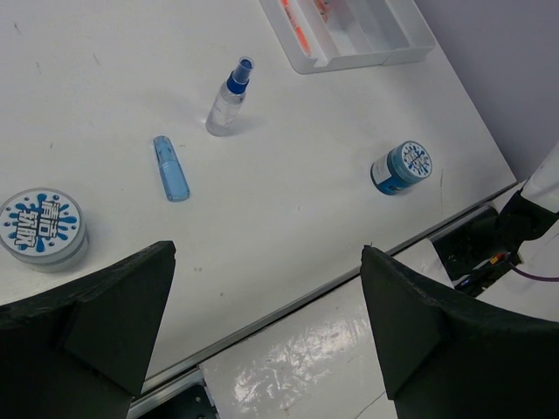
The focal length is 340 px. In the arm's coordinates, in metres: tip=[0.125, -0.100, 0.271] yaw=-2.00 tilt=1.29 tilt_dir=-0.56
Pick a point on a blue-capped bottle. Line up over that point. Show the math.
Blue-capped bottle: pixel (231, 95)
Where the gripper would land: (173, 308)
Gap right in the picture ~ 0.025 m
Gap up in the picture ~ 0.227 m
Picture right, in the arm's axes = (cos(yaw), sin(yaw)) = (cos(-2.00), sin(-2.00)) = (-0.416, -0.909)
Picture up, in the arm's axes = (-sin(yaw), cos(yaw)) = (0.909, -0.416)
Move = gap right * picture right + gap up * picture up = 0.025 * (-0.416, -0.909) + 0.227 * (0.909, -0.416) = (0.196, -0.117) m
Goal = tip + move = (0.125, -0.100) + (0.196, -0.117) = (0.321, -0.217) m
Distance to move = sqrt(0.196**2 + (-0.117)**2) = 0.228 m
Lined up to begin with (within 0.02 m)? 0.228 >= 0.02, so no
